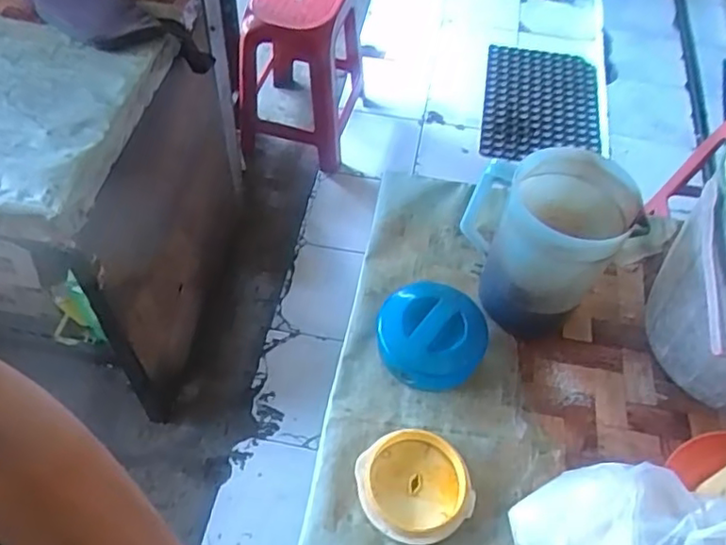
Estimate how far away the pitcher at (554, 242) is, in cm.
76.1
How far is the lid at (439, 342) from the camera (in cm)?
77.8
